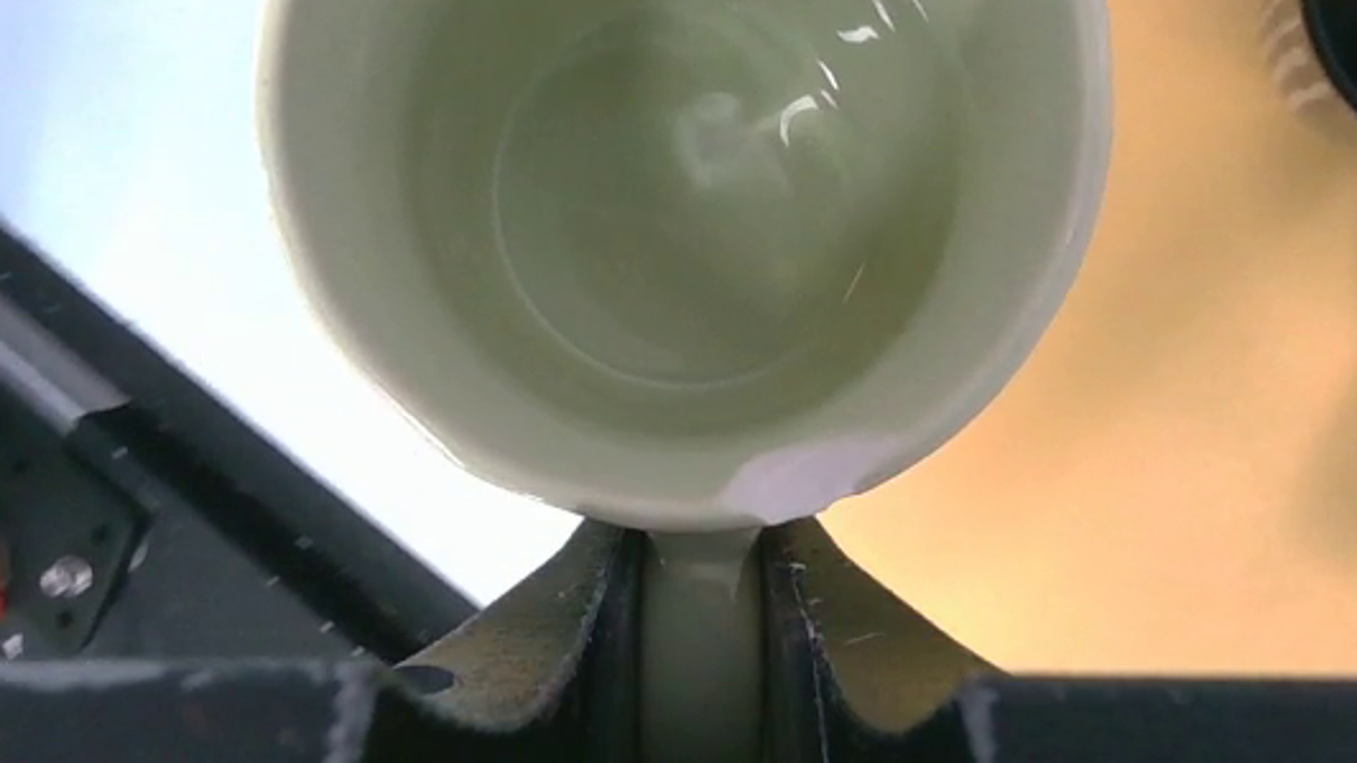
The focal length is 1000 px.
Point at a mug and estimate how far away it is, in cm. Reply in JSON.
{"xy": [684, 113], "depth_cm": 15.5}
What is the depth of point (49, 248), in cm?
33.8
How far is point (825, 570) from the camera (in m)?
0.103
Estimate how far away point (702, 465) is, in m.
0.112
